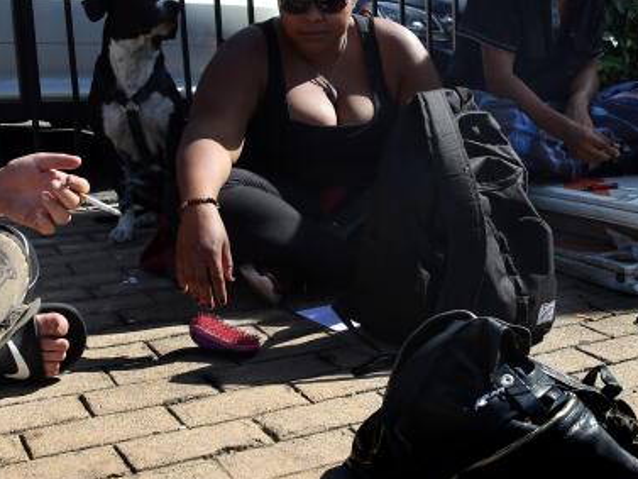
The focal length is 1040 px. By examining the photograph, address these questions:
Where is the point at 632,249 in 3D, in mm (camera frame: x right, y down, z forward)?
(1217, 42, 3953)

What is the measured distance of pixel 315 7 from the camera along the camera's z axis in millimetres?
3693

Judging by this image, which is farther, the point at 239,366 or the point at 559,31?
the point at 559,31

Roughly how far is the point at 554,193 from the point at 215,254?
170cm

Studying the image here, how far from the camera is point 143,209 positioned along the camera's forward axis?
484 cm

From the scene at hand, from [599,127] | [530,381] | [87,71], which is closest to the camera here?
[530,381]

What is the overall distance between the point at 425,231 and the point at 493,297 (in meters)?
0.29

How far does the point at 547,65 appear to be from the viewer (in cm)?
446

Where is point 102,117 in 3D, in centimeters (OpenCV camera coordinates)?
(-92, -52, 462)

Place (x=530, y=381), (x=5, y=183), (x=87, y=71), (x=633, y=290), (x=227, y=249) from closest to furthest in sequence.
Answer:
1. (x=530, y=381)
2. (x=5, y=183)
3. (x=227, y=249)
4. (x=633, y=290)
5. (x=87, y=71)

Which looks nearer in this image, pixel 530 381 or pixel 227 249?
pixel 530 381

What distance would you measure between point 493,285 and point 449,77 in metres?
1.76

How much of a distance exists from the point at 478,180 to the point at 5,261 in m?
1.41

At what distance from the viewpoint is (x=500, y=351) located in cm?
212

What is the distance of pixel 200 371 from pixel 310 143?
109 cm

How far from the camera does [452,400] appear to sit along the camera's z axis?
80.6 inches

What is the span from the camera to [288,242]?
12.0 feet

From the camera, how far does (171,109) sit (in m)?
4.57

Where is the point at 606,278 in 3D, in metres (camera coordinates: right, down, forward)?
(1.10, 0.15, 3.89)

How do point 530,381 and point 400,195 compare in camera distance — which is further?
point 400,195

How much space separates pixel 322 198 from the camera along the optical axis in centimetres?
400

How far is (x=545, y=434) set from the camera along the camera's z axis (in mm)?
1967

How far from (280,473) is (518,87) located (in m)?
2.30
